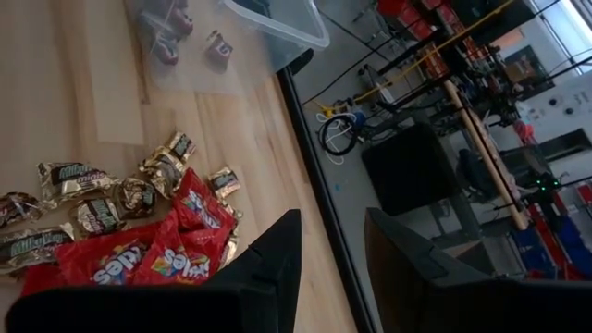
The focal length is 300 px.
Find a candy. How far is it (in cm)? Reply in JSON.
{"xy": [21, 209], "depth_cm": 20.2}
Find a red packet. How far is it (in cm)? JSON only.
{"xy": [99, 260], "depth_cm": 20.9}
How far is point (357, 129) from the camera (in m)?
2.368
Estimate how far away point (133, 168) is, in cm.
28.7
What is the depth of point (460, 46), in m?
2.662
